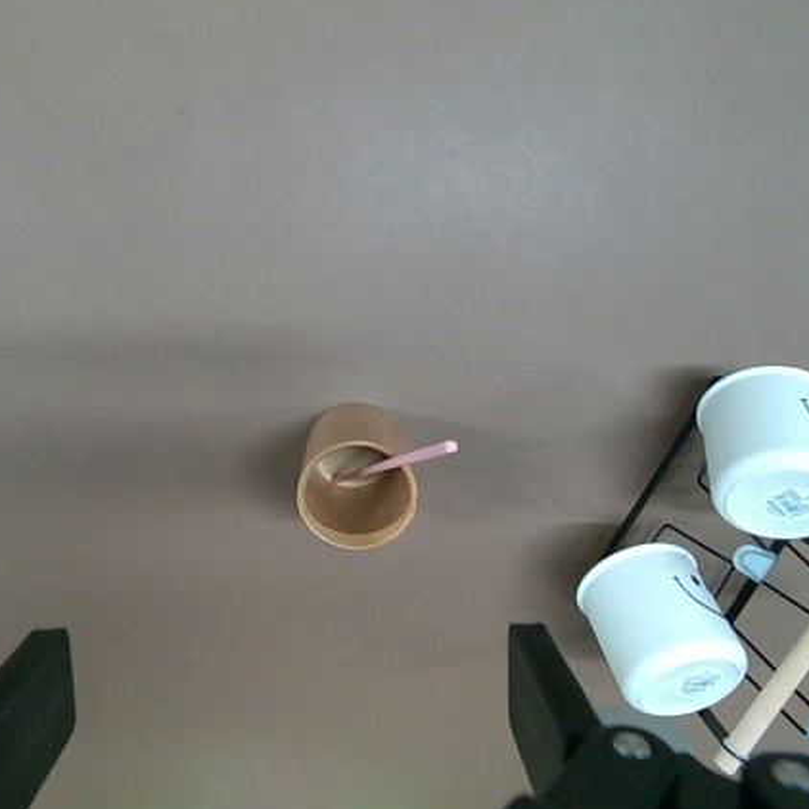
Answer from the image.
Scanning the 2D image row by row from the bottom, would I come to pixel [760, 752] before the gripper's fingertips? yes
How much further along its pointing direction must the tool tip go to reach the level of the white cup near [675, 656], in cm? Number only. 30.0
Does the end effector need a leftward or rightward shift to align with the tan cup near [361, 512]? right
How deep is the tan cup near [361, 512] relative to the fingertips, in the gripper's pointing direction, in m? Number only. 0.391
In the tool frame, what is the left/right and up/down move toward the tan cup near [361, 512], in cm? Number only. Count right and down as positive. [2.9, 10.0]
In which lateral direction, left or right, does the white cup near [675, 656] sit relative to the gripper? right
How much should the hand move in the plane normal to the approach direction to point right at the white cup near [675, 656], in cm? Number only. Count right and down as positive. [23.3, 16.9]
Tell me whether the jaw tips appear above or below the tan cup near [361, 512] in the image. below
